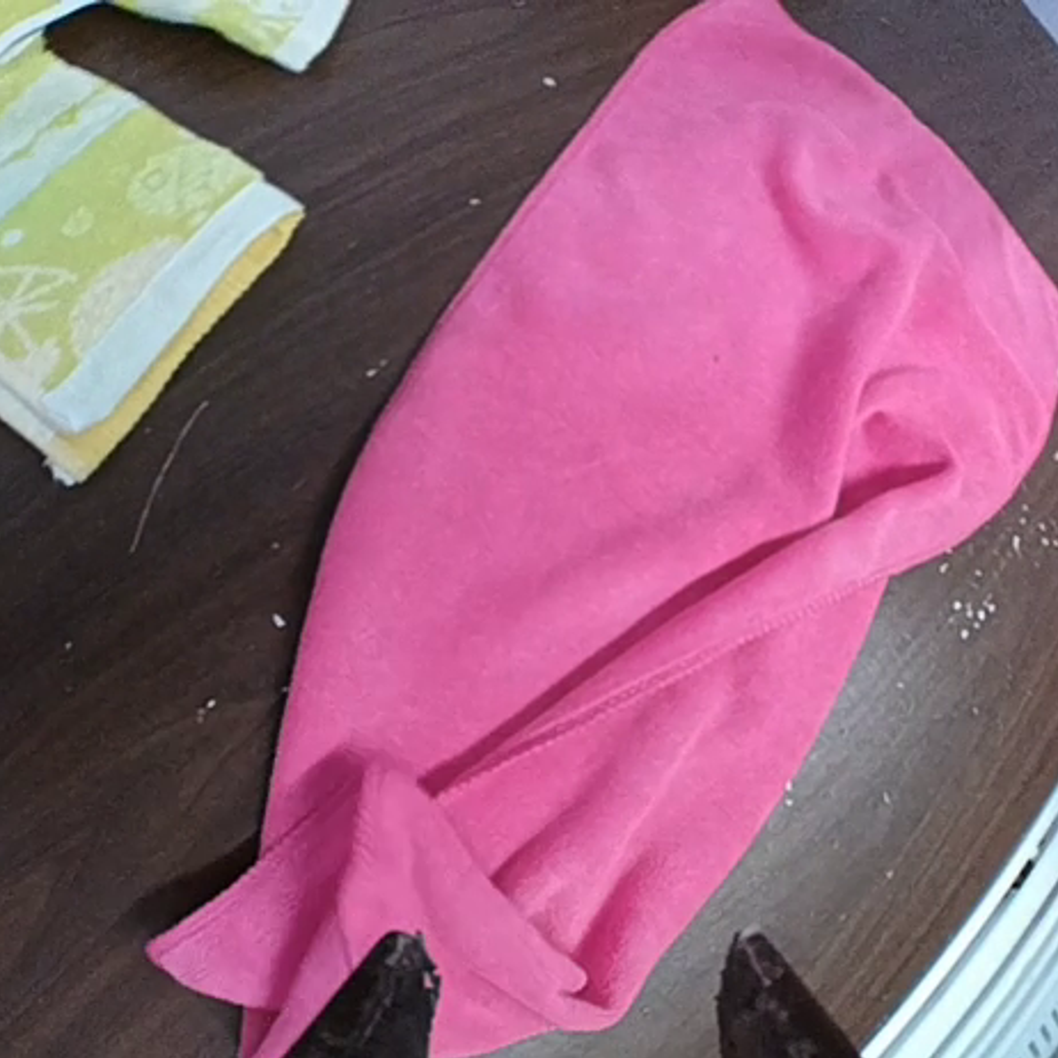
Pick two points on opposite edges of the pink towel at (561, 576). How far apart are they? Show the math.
True size: about 18.9 cm
Edge pixels: (374, 436), (803, 757)
Size in the image = sqrt((803 - 374)^2 + (757 - 436)^2) = 536 px
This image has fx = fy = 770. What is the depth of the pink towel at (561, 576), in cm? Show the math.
Depth = focal length * true size / size in the image = 770 * 18.9 / 536 = 27.2 cm
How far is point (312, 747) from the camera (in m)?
0.223
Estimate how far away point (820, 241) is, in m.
0.317
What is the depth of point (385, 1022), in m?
0.073
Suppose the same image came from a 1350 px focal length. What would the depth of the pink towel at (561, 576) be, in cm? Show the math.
Depth = focal length * true size / size in the image = 1350 * 18.9 / 536 = 47.6 cm
